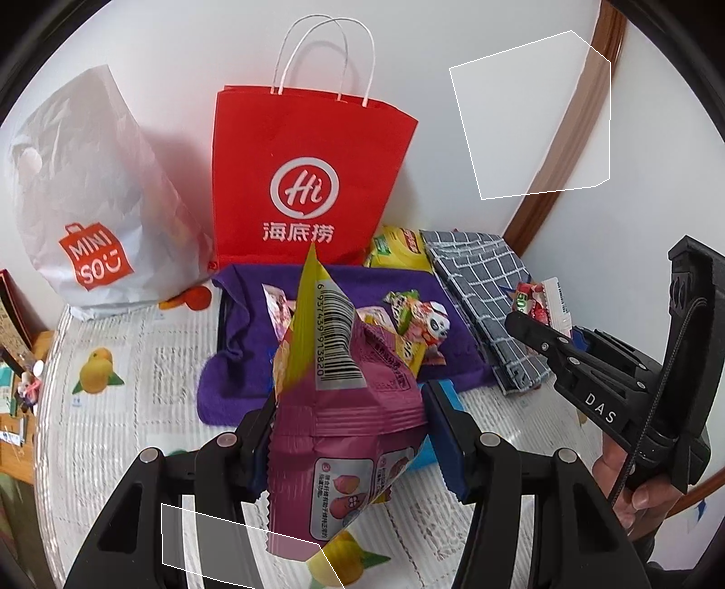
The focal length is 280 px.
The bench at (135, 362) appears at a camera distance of 25.7 cm.
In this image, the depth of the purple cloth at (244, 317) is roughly 33.4 cm.
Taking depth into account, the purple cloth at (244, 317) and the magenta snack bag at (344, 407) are 29.0 cm apart.
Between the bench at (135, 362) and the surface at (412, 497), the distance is 35.6 cm.
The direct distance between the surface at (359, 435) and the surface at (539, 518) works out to 6.2 cm.
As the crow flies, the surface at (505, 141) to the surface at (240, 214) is 53.5 cm.
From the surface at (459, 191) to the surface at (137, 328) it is 62.9 cm.
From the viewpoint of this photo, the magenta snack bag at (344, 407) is 8.0 cm away.
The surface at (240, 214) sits 31.2 cm from the camera.
